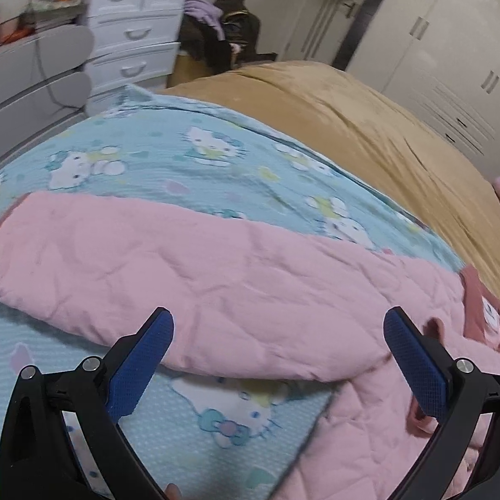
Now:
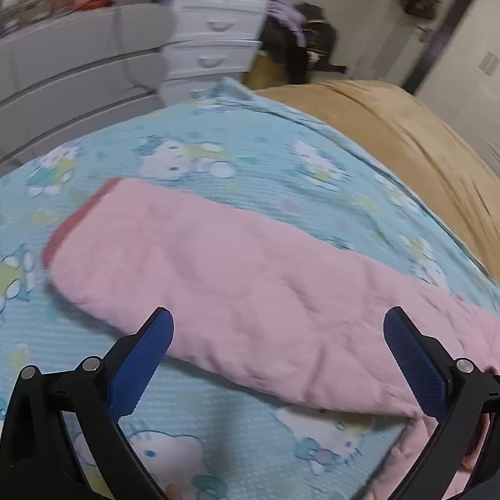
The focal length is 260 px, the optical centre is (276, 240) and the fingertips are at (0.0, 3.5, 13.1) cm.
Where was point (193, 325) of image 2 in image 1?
[74, 300]
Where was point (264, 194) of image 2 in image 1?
[151, 182]
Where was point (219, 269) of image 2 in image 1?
[96, 250]
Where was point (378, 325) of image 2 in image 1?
[262, 286]
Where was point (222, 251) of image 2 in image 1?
[99, 235]
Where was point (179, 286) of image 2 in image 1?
[64, 269]
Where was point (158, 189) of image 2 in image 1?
[57, 196]
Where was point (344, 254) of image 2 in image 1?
[227, 222]
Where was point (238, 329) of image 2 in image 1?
[111, 299]
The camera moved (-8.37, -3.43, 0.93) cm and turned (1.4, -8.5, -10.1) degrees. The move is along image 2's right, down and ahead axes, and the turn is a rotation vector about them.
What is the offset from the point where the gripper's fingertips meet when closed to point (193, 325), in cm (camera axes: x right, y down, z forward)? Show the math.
Match in image 1: (74, 300)
Lens distortion: too large to triangulate
Estimated depth: about 16.9 cm
Right of the camera: about -5.9 cm
Down from the camera: about 6.0 cm
Offset = (right, down, depth) - fingertips = (-5.9, 6.0, 16.9) - (0.0, 3.5, 13.1) = (-5.9, 2.5, 3.8) cm
Between the fingers? no
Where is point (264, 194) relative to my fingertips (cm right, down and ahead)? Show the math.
Match in image 1: (151, 182)
Lens distortion: too large to triangulate
Estimated depth: about 31.4 cm
Right of the camera: about -1.6 cm
Down from the camera: about -5.6 cm
Offset = (right, down, depth) - fingertips = (-1.6, -5.6, 31.4) - (0.0, 3.5, 13.1) = (-1.6, -9.1, 18.3) cm
Between the fingers? no
